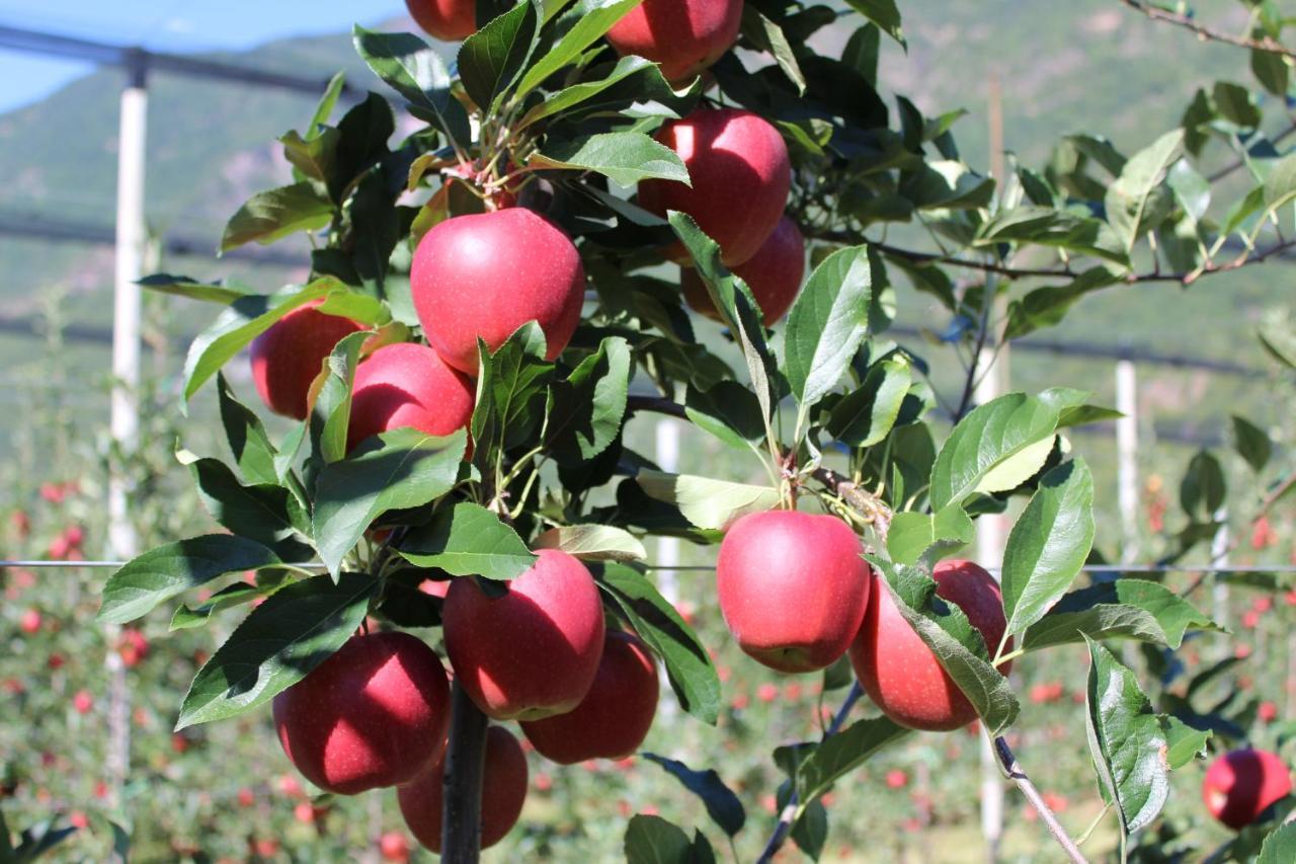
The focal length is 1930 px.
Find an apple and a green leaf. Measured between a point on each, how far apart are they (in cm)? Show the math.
Apple: at (367, 714), depth ≈ 84.1 cm
Green leaf: at (276, 646), depth ≈ 80.8 cm
Difference in the image plane ≈ 4.7 cm
Depth difference = 84.1 − 80.8 = 3.3 cm
Distance = √(difference in the image plane² + depth difference²) = √(4.7² + 3.3²) = 5.7 cm
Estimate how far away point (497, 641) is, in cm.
82.8
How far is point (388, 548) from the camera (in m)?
0.857
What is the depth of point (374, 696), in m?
0.843
